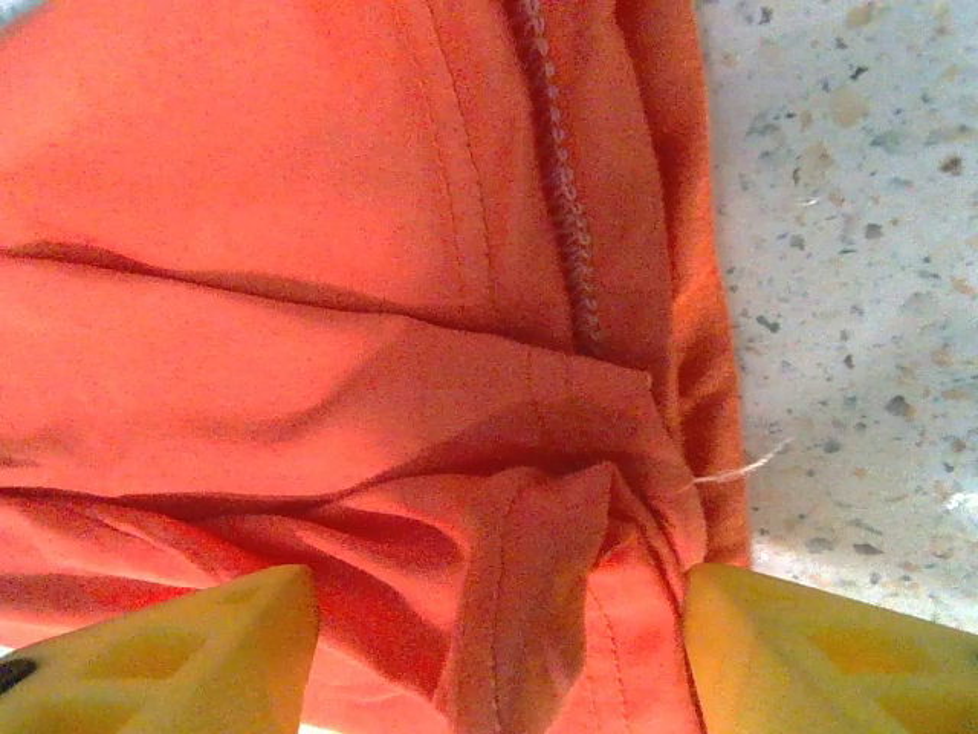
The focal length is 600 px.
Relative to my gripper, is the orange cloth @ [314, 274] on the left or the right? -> left
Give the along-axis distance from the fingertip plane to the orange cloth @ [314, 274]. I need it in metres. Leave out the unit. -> 0.042
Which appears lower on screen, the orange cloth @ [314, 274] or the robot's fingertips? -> the robot's fingertips
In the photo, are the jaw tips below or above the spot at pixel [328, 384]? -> below
